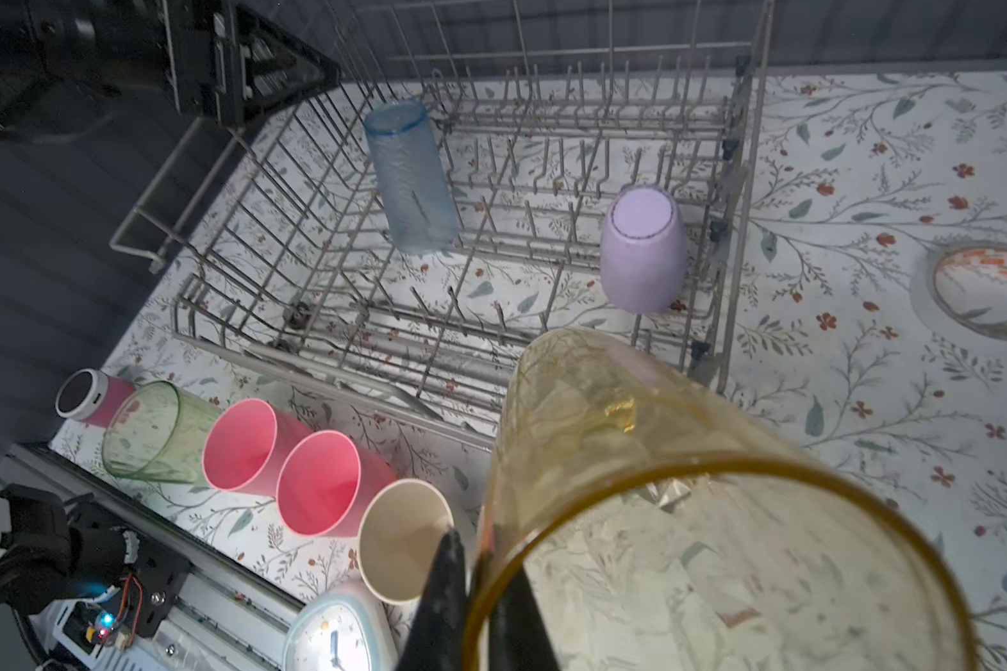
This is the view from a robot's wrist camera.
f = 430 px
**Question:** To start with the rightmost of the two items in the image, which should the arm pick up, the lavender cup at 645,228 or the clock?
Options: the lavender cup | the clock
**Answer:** the lavender cup

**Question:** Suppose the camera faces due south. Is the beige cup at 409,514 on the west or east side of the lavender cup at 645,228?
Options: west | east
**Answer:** east

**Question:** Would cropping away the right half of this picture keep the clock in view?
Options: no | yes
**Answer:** yes

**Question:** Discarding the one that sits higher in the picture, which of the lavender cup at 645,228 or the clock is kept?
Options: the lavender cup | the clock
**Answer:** the clock

